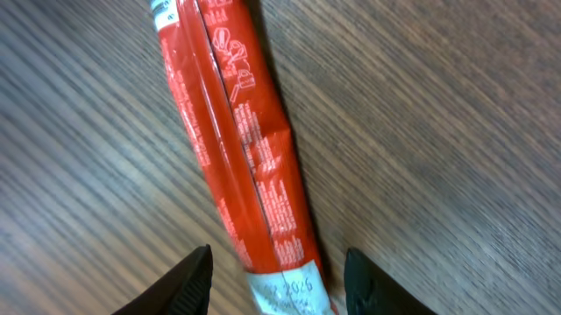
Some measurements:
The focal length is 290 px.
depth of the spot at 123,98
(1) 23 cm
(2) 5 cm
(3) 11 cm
3

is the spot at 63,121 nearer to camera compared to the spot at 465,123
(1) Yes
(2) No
2

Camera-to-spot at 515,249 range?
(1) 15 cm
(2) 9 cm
2

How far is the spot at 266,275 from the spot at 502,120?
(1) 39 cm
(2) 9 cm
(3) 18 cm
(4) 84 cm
2

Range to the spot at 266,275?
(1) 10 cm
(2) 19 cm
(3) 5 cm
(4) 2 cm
1

